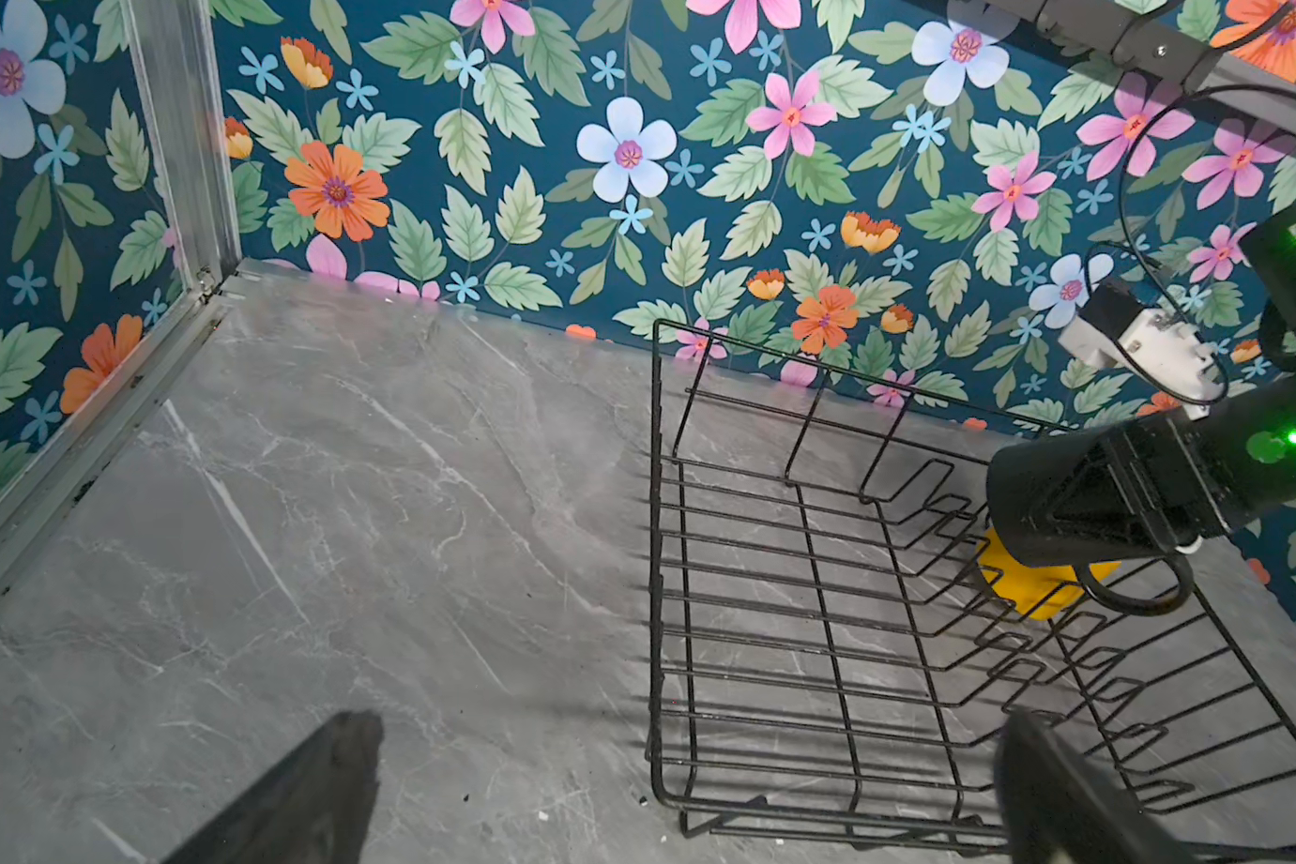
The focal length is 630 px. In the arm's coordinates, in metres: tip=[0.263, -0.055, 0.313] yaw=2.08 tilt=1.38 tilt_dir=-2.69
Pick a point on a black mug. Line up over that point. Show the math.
Black mug: pixel (1081, 492)
Where the gripper would land: below the image
Gap right in the image ≈ 0.280 m
Gap up in the image ≈ 0.215 m
Image right, in the arm's axes = (cos(yaw), sin(yaw)) = (cos(2.08), sin(2.08)) = (-0.487, 0.873)
Image up, in the arm's axes = (-sin(yaw), cos(yaw)) = (-0.873, -0.487)
Move = gap right × image right + gap up × image up = 0.280 × (-0.487, 0.873) + 0.215 × (-0.873, -0.487) = (-0.324, 0.140) m
Target = tip + move = (0.263, -0.055) + (-0.324, 0.140) = (-0.061, 0.085) m
Length of the move = √((-0.324)² + 0.140²) = 0.353 m
Lined up already (within 0.02 m)? 0.353 ≥ 0.02, so no
